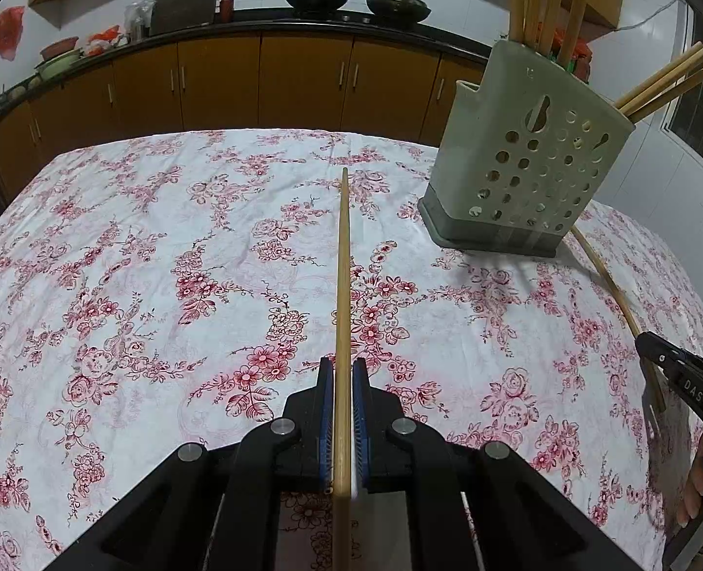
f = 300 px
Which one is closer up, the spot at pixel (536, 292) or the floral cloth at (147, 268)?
The floral cloth at (147, 268) is the nearer one.

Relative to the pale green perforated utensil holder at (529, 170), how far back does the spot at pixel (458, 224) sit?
Depth difference is 3.4 cm.

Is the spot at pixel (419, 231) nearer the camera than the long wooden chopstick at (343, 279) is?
no

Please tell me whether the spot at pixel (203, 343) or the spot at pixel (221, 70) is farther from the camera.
The spot at pixel (221, 70) is deeper.

